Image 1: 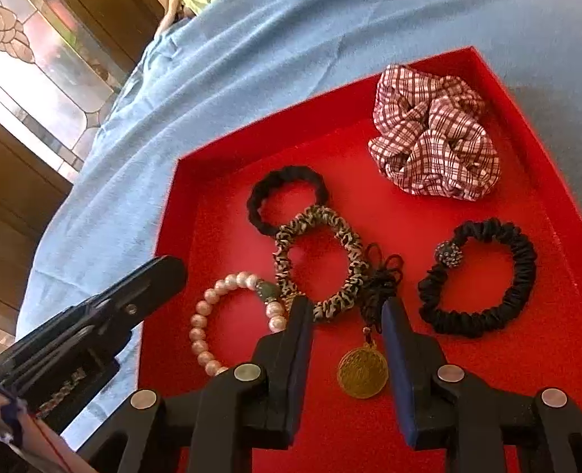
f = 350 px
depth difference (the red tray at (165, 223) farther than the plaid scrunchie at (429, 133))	80 mm
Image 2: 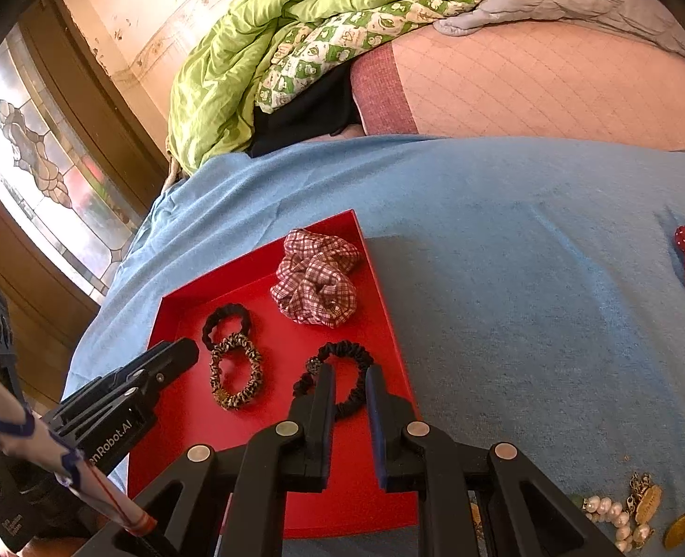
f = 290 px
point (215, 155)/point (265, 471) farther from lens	point (215, 155)
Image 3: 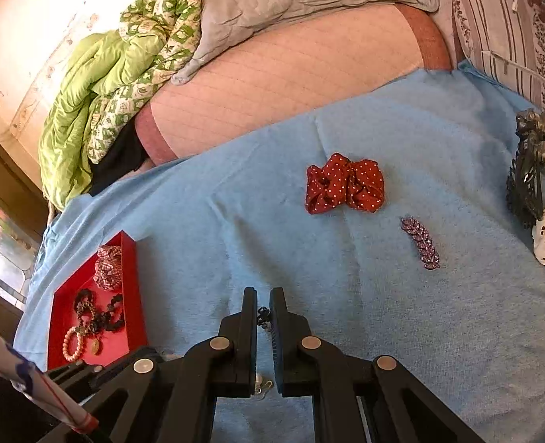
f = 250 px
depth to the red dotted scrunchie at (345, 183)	246 mm
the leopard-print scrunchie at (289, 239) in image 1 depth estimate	197 mm
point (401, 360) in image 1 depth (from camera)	84 mm
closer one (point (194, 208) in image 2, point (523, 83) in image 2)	point (523, 83) in image 2
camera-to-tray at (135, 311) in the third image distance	264 mm
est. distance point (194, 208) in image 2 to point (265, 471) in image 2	493 mm
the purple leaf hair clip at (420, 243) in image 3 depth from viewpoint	195 mm
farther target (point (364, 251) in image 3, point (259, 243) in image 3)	point (259, 243) in image 3
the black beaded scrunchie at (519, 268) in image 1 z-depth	129 mm
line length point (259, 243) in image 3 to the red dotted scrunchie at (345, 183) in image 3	117 mm
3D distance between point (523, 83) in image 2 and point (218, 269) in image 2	475 mm
